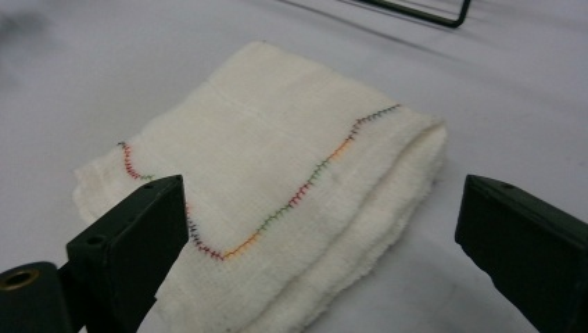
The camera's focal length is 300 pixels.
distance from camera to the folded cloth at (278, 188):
138 millimeters
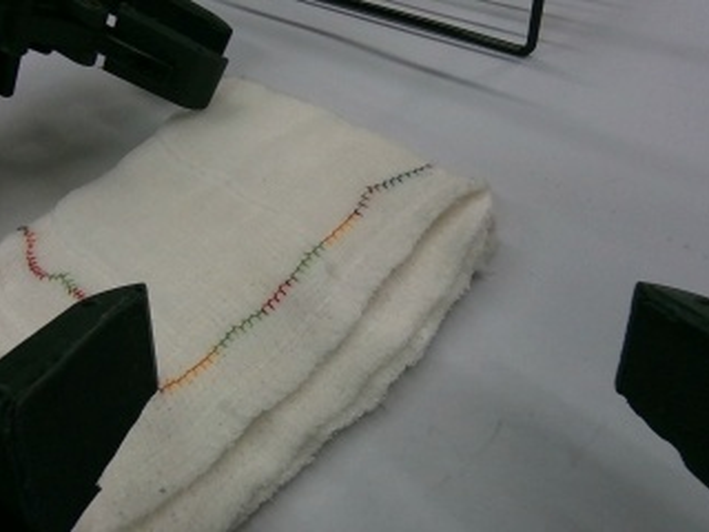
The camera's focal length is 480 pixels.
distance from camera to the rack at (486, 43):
217 millimeters
